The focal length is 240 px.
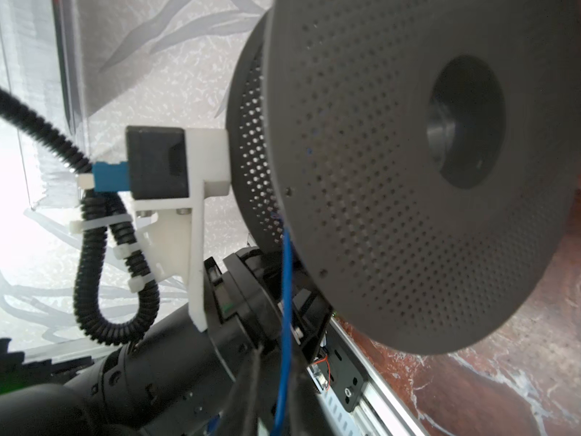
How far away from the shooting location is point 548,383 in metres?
0.181

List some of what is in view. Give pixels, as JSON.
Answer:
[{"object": "blue wire", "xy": [286, 302]}]

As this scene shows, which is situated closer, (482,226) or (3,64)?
(482,226)

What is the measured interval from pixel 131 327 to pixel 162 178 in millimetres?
73

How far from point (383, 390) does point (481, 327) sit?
21.4 centimetres

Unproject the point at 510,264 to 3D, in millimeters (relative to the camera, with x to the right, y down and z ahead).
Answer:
(112, 23, 137)

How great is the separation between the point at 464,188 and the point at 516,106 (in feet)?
0.152

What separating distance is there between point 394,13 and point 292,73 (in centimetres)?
4.7

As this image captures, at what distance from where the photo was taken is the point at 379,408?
0.300 meters

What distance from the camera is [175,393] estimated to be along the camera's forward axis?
0.355 ft

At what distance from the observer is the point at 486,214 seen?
0.126 meters

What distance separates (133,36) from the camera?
0.386 m

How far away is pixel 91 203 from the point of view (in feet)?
0.343

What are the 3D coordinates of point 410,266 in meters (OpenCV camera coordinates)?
(0.048, 0.019, 0.105)

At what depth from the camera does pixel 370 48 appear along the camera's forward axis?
89mm

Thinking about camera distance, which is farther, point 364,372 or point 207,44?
point 207,44

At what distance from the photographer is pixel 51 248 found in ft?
1.446

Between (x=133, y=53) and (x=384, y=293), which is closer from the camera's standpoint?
(x=384, y=293)
